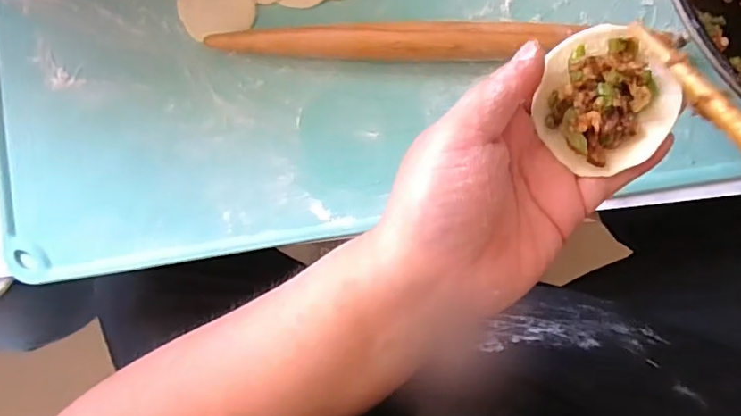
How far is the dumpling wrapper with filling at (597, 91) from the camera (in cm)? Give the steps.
Edge pixels: (550, 50), (651, 158)
Actual size ≈ 6.1 cm
Size in the image = √((651 - 550)² + (158 - 50)²) = 148 px
Focal length ≈ 540 px
Distance from the camera = focal length · actual size / size in the image = 540 · 6.1 / 148 = 22.3 cm
